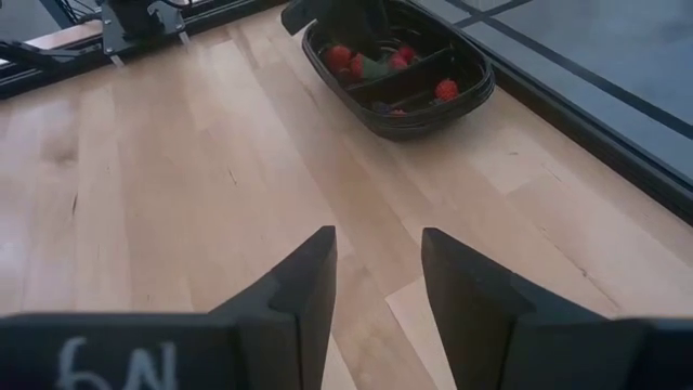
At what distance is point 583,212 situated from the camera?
0.953 feet

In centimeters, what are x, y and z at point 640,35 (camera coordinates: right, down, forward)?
(146.6, -80.3, 174.6)

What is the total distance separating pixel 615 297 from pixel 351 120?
0.939ft

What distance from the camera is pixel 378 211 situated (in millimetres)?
318

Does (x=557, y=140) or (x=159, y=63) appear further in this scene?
(x=159, y=63)

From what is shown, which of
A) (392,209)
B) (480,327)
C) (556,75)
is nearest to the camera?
(480,327)

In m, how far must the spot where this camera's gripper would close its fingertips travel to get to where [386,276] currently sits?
0.17

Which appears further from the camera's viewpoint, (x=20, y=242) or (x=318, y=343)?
(x=20, y=242)

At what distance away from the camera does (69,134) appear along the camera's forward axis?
0.45 meters

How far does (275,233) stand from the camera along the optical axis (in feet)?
1.04

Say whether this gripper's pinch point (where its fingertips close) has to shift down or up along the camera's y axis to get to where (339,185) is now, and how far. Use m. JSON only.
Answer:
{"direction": "up", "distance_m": 0.028}

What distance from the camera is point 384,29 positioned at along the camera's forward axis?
16.25 inches

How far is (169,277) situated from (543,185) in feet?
1.11

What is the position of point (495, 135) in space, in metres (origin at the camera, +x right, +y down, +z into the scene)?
(0.151, -0.061, 0.357)

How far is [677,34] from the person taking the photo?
171.0 centimetres

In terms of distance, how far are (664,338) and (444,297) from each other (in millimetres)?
55

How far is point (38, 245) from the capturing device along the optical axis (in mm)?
343

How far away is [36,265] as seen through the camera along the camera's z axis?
328mm

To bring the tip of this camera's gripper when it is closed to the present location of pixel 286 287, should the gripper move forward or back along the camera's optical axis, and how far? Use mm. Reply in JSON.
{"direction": "back", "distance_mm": 40}

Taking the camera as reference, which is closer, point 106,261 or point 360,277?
point 360,277

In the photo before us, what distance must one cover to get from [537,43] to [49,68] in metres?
2.02

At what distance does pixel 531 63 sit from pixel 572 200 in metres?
1.71

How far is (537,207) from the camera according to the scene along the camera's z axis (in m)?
0.30

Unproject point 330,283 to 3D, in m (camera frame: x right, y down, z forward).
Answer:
(-0.004, 0.022, 0.090)

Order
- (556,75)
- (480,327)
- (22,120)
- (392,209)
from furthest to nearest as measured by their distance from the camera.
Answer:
1. (556,75)
2. (22,120)
3. (392,209)
4. (480,327)

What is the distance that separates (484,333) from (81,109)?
0.59 meters

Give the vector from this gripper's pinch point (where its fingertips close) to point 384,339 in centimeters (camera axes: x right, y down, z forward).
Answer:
(1.6, 8.3, 13.9)
